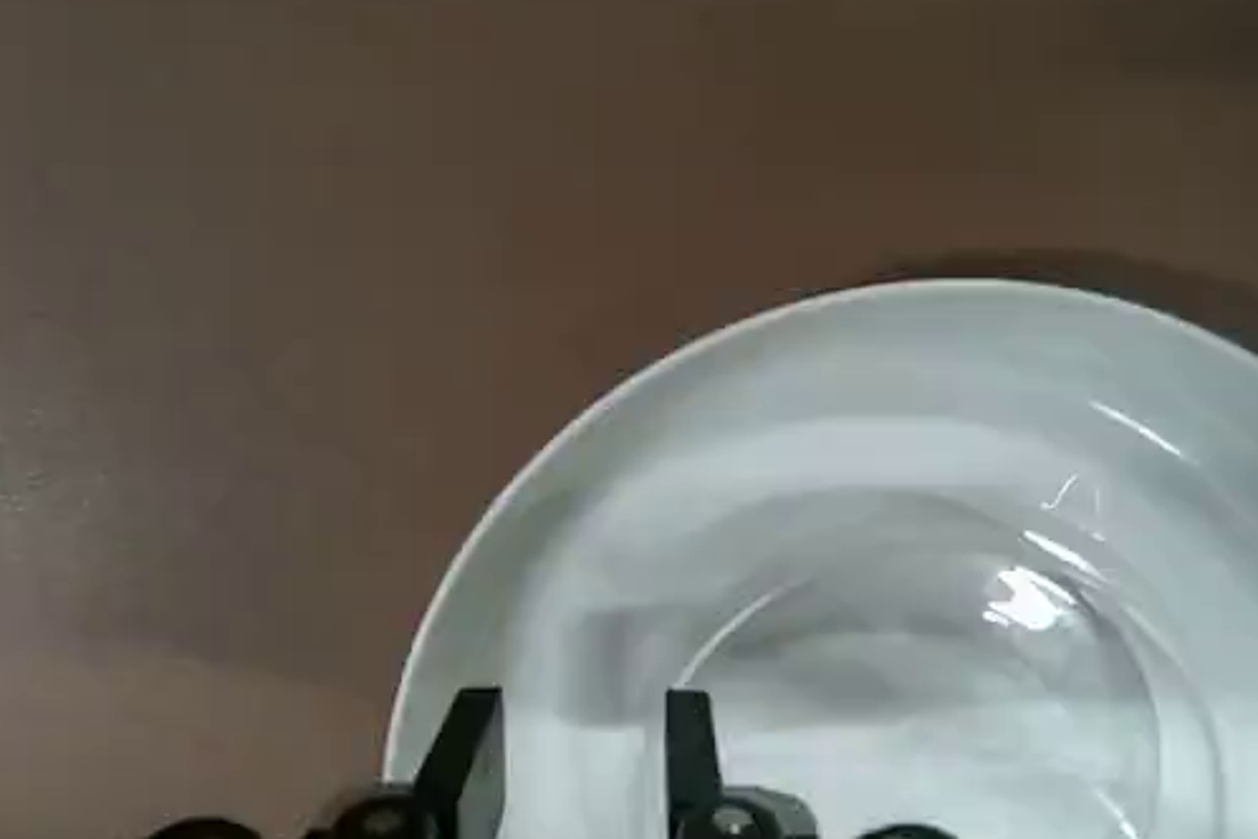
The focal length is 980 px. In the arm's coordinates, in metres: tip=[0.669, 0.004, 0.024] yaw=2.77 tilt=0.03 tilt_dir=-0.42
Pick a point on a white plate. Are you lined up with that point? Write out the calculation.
White plate: at (1014, 562)
Spot straight below the gripper: (595, 702)
Offset right in the picture ≈ 0.072 m
Offset up in the picture ≈ 0.025 m
Picture right, in the arm's axes = (cos(yaw), sin(yaw)) = (cos(2.77), sin(2.77)) = (-0.932, 0.363)
Picture up, in the arm's axes = (-sin(yaw), cos(yaw)) = (-0.363, -0.932)
Move = offset right · picture right + offset up · picture up = 0.072 · (-0.932, 0.363) + 0.025 · (-0.363, -0.932) = (-0.076, 0.003) m
Goal = tip + move = (0.669, 0.004) + (-0.076, 0.003) = (0.593, 0.007) m
Length of the move = √((-0.076)² + 0.003²) = 0.076 m
Lined up (within 0.02 m)? 0.076 ≥ 0.02, so no
